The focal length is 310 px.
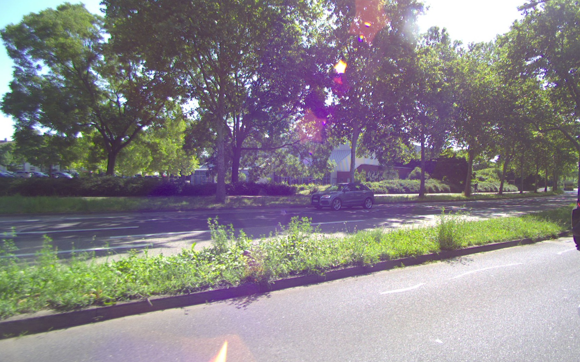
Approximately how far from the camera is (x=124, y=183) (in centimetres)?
2361

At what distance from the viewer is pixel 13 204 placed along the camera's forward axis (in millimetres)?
13286

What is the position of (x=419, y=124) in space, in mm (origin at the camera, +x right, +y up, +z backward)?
(11842, 5012, -27977)

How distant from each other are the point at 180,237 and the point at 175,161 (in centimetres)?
3740

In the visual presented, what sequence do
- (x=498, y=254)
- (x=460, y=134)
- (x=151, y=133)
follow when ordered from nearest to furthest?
1. (x=498, y=254)
2. (x=460, y=134)
3. (x=151, y=133)

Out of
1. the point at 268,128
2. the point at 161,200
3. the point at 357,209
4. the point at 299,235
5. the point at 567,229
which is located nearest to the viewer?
the point at 299,235

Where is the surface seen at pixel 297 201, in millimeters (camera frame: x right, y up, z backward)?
(526, -1317, -20731)

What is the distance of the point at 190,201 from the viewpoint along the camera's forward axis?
18547 mm

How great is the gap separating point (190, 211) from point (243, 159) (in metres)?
20.4

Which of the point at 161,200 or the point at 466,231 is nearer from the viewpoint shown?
the point at 466,231

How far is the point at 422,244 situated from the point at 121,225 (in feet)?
28.8

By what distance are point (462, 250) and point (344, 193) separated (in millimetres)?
11122

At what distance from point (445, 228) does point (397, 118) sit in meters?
21.1

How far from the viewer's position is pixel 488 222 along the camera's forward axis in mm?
9222

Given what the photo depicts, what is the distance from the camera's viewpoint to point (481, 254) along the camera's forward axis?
6.60m

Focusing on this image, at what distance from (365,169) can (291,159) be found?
15014 mm

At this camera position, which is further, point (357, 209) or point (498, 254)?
point (357, 209)

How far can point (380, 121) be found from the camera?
30.2 metres

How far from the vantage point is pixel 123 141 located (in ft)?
95.3

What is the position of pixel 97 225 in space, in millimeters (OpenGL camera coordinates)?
(-6063, -1348, -9821)

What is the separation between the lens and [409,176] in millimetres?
51536

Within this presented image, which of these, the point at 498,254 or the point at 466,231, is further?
the point at 466,231

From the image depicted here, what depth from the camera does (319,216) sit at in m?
13.0
